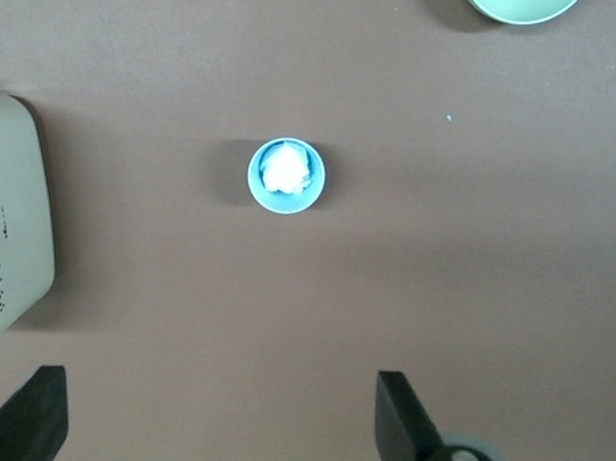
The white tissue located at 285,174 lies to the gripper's right.
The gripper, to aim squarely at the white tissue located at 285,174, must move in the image up.
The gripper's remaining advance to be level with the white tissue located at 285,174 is 42.2 cm.
